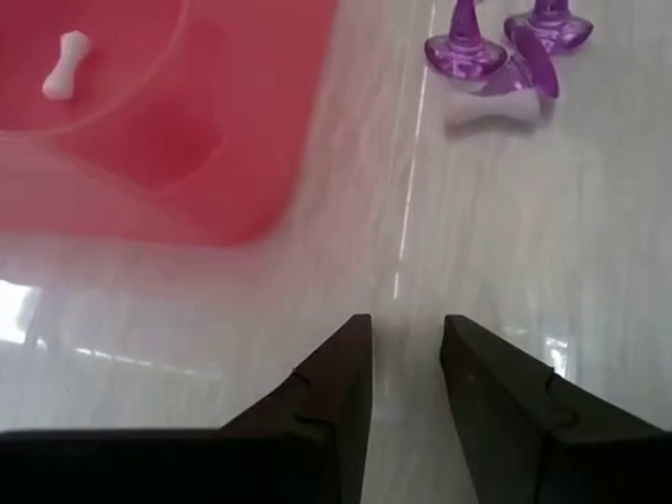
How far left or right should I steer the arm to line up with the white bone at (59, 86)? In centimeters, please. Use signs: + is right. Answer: -9.9
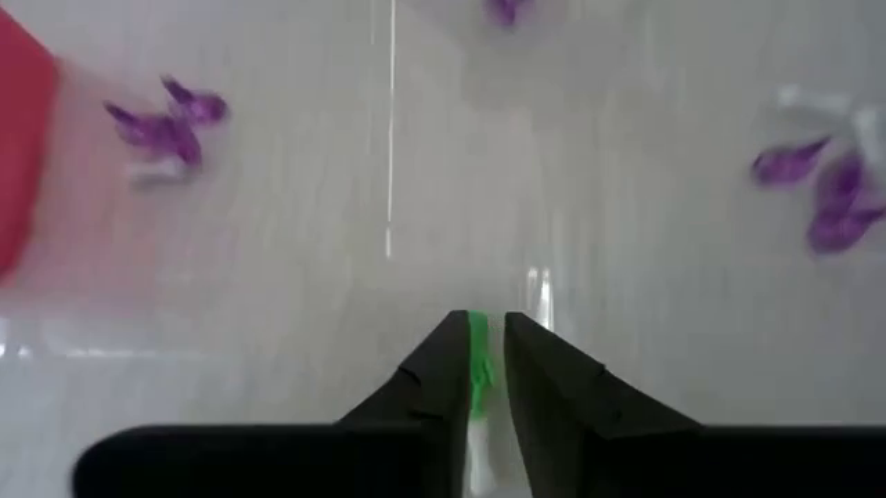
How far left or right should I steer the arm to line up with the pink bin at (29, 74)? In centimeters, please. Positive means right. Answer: -18.2
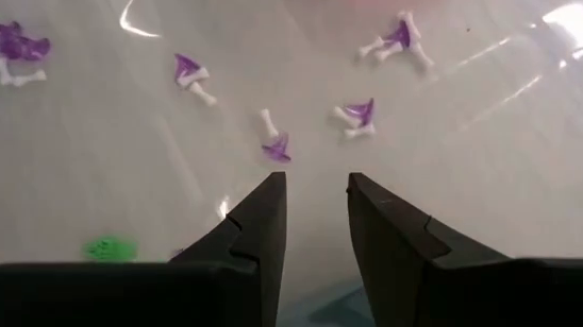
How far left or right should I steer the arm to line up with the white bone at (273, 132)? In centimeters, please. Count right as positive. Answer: -2.5
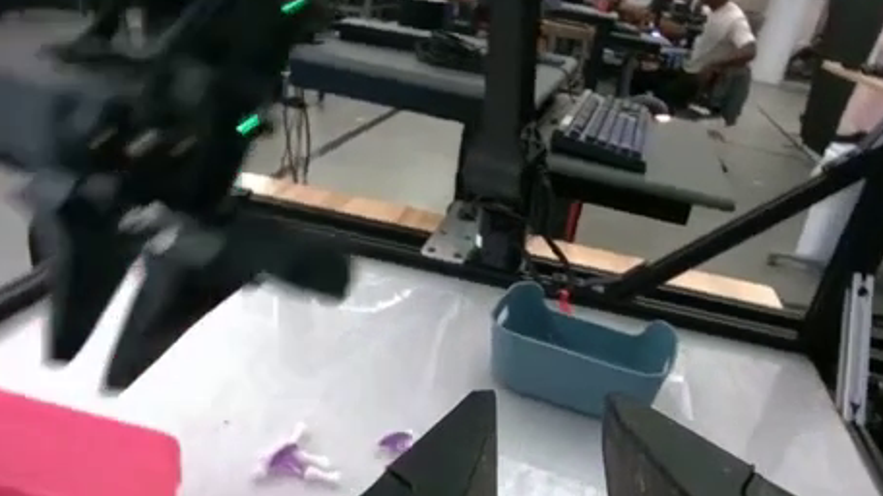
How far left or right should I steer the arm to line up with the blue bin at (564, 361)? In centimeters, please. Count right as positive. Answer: 4.3
